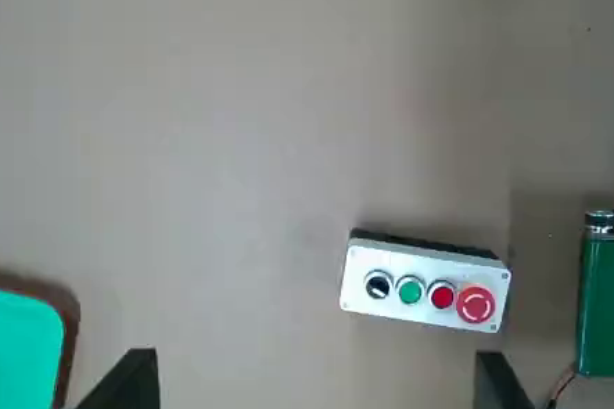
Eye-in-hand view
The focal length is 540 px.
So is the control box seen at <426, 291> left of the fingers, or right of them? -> right
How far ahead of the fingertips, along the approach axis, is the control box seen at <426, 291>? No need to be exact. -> 39 cm
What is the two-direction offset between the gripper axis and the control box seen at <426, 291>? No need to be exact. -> right by 8 cm, then down by 11 cm
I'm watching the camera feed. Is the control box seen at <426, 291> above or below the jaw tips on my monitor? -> above
